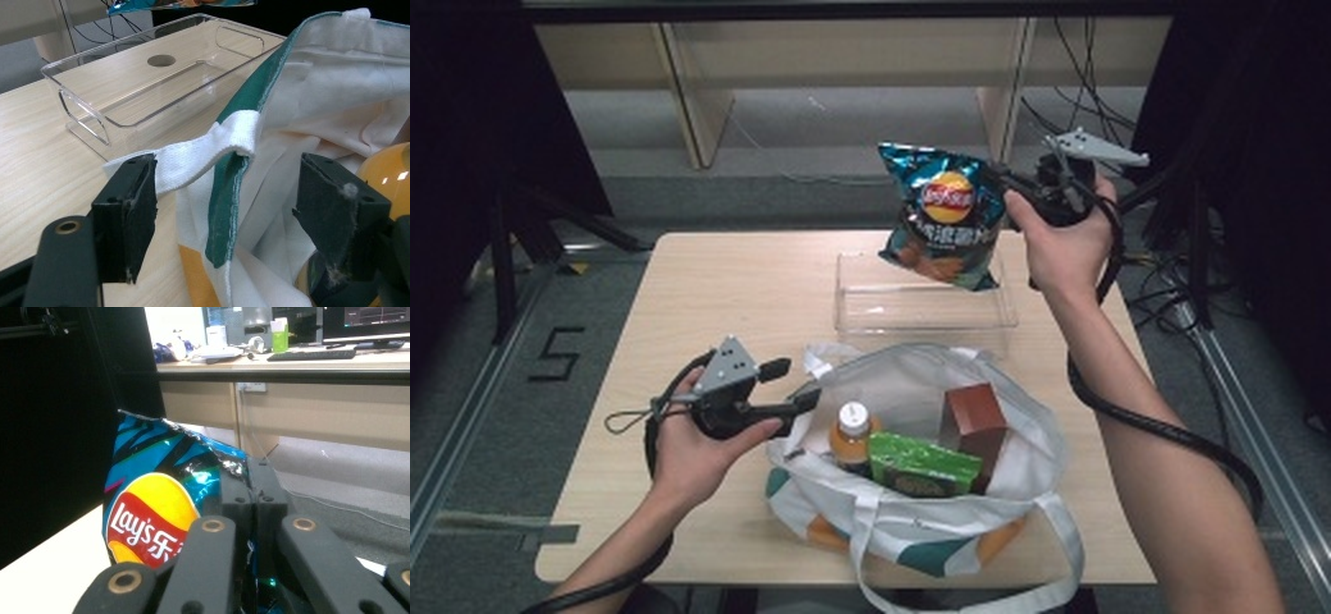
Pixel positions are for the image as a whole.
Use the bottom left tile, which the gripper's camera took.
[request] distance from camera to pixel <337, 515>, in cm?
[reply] Approximately 139 centimeters
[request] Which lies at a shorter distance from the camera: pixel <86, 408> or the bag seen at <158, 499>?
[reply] The bag seen at <158, 499>
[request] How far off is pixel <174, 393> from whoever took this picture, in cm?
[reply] Approximately 183 centimeters
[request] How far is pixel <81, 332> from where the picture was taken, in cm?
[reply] Approximately 126 centimeters
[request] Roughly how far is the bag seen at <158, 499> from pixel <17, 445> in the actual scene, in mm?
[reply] Approximately 1258 millimeters
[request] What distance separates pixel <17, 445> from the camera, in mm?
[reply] Approximately 1152 millimeters
